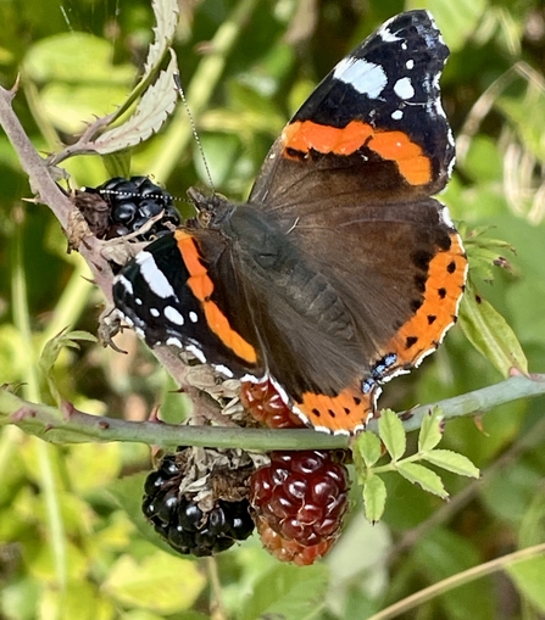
Edge to edge, how wide is the red admiral butterfly at pixel <322, 241>?

From the image, the width of the red admiral butterfly at pixel <322, 241> is estimated at 5.0 cm.

Which is the closer of the two, the red admiral butterfly at pixel <322, 241> or the ripe black blackberry at pixel <200, 501>?

Of the red admiral butterfly at pixel <322, 241> and the ripe black blackberry at pixel <200, 501>, the camera is closer to the ripe black blackberry.

Does the ripe black blackberry at pixel <200, 501> fit in 3 cm of space side to side? Yes or no?

Yes.

